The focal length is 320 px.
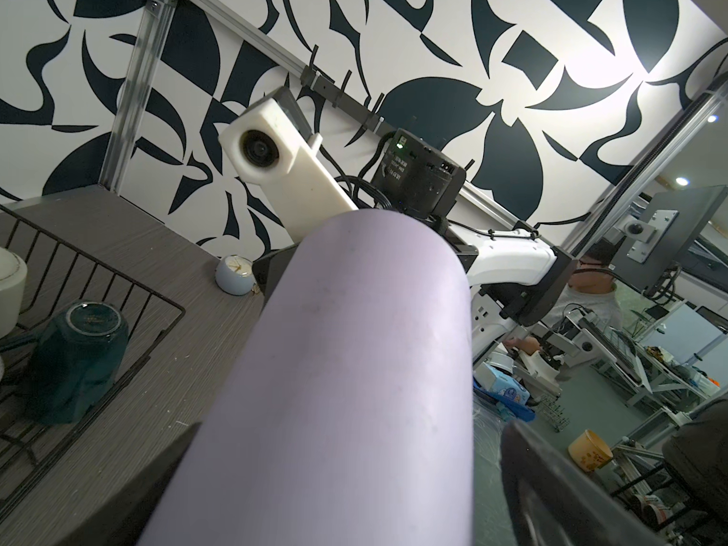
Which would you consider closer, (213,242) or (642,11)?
(642,11)

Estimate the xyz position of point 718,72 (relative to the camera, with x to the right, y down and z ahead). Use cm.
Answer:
(68.9, -36.5, 62.1)

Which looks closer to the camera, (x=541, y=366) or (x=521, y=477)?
(x=521, y=477)

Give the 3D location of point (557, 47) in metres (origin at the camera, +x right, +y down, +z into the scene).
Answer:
(0.380, -0.417, 0.622)

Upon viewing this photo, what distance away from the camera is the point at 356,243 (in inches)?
4.50

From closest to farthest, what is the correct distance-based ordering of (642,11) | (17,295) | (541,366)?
(17,295) → (642,11) → (541,366)

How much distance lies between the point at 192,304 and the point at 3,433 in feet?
0.997

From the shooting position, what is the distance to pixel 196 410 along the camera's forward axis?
0.468 m

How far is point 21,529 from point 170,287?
1.240ft

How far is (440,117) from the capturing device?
0.681 metres

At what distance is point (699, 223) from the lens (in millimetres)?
566

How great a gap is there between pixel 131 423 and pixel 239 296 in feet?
1.077

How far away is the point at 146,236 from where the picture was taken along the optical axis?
67.4cm

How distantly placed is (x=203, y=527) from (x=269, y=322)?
0.154 feet

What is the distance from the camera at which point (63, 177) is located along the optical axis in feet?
2.095

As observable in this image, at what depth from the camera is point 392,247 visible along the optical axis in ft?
0.373

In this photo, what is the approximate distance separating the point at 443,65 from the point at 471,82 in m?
0.067

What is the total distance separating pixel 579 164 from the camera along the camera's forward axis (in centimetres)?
70.2

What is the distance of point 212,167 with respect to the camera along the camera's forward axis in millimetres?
750

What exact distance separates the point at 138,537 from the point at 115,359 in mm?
361

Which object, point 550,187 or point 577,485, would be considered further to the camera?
point 550,187

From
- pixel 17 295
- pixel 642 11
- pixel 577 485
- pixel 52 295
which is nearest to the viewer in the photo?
pixel 577 485

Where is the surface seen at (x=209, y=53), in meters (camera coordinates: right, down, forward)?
(-0.335, -0.443, 0.658)
